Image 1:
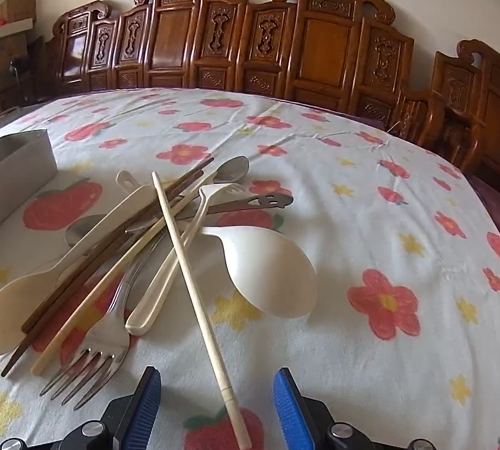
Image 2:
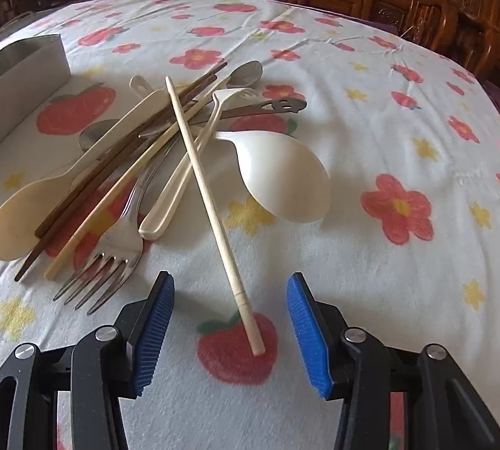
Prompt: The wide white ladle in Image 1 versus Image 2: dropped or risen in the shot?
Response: dropped

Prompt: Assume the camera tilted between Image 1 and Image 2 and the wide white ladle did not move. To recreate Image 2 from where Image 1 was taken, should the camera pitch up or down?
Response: down

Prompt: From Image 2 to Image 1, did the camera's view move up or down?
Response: up

